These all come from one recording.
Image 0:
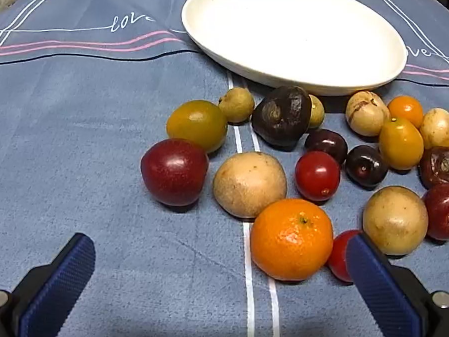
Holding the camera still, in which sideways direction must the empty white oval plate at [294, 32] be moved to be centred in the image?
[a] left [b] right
a
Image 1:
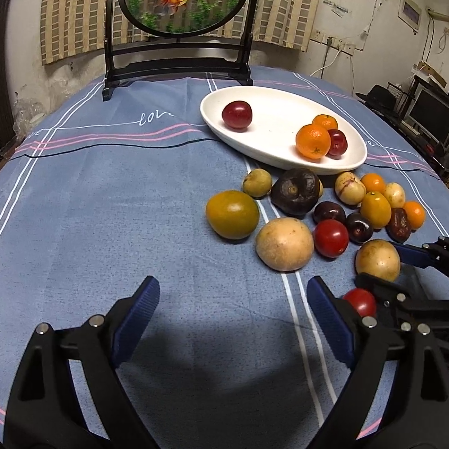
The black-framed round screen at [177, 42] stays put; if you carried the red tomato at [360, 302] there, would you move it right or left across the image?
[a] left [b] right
a
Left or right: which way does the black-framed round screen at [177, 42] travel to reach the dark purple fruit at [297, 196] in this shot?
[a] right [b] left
a
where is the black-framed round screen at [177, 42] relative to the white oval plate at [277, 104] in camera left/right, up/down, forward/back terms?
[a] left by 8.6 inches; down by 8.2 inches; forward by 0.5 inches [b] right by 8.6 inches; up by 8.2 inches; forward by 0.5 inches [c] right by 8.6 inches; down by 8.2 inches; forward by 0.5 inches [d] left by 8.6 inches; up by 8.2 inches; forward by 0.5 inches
d
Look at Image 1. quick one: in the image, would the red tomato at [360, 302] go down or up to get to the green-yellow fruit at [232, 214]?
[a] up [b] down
a
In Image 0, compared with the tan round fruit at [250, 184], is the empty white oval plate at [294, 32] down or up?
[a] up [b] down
a
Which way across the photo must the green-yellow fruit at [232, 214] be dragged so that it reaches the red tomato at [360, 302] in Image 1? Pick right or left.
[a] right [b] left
a
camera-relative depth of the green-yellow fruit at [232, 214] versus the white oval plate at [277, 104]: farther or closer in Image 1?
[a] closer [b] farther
a
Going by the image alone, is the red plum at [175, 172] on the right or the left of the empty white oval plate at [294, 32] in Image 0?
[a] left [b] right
a
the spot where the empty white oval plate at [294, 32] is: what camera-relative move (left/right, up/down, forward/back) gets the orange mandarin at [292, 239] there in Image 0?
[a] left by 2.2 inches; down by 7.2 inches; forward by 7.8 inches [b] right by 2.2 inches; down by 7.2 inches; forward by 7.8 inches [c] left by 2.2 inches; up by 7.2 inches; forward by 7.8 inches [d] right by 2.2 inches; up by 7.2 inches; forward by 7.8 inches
d
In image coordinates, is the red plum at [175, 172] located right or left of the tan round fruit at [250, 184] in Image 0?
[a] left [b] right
a
